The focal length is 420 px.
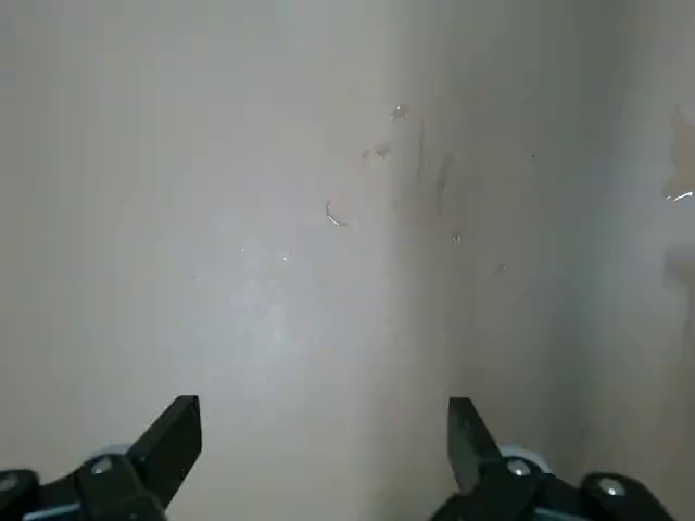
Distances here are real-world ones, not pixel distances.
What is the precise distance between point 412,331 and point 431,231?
13.8 centimetres

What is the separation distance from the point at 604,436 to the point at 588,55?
0.513 m

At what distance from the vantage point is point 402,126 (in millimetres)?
530

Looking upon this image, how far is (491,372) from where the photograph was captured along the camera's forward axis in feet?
1.910

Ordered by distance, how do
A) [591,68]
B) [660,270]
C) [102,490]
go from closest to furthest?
[102,490] → [591,68] → [660,270]

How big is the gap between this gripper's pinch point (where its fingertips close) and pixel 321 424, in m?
0.479

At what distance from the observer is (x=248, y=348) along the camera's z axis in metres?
0.583

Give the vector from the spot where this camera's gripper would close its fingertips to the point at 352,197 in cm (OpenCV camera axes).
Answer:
(1.2, -14.1, 39.0)

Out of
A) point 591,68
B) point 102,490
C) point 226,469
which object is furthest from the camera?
point 226,469

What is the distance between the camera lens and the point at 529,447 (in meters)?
0.600

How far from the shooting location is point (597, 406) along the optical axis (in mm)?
587

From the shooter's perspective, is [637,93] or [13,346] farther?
[13,346]

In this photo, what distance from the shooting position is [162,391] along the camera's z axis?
59.6 centimetres

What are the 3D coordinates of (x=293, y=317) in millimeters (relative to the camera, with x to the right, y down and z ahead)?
(-76, 69, 575)

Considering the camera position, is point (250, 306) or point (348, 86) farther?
point (250, 306)

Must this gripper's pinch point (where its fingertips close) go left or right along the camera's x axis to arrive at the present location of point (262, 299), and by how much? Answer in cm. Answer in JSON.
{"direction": "left", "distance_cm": 11.0}

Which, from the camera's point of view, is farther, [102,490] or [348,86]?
[348,86]

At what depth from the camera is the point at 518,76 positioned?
51.7cm

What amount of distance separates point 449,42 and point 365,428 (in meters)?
0.522

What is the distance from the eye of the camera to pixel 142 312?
22.73 inches

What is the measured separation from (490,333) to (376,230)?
21.0 centimetres

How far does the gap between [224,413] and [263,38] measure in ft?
1.652

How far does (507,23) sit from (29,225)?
0.667 m

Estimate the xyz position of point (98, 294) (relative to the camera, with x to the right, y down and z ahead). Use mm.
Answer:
(-345, 39, 574)

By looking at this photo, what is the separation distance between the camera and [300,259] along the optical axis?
561mm

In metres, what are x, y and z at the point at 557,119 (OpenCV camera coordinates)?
(0.261, -0.184, 0.525)

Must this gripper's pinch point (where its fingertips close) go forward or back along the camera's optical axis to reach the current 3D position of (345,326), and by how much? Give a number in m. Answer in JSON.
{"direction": "forward", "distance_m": 0.419}
